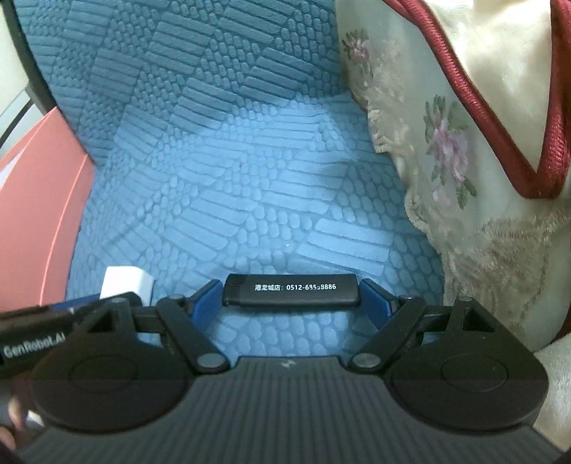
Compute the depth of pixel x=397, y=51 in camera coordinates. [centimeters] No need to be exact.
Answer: 16 cm
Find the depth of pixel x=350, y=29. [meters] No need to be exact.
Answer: 0.22 m
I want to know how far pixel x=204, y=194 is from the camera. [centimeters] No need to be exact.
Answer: 24 cm
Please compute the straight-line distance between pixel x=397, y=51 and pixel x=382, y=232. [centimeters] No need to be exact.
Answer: 14 cm
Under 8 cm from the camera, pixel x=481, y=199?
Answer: no
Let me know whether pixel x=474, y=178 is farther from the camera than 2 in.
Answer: yes
